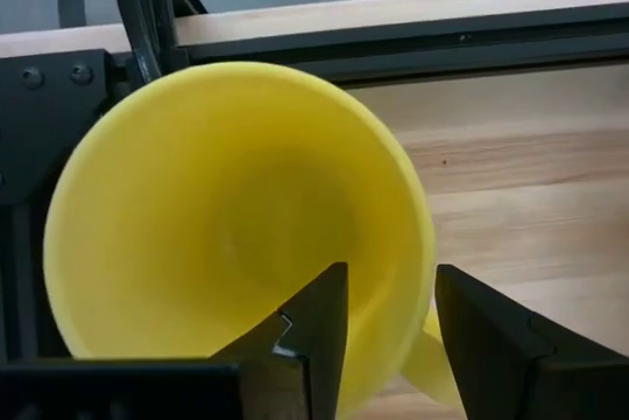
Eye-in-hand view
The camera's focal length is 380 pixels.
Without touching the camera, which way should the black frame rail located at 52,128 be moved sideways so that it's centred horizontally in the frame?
right
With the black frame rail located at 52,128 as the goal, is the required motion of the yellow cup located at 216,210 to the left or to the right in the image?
left
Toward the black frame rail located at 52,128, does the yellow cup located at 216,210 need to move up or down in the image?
up
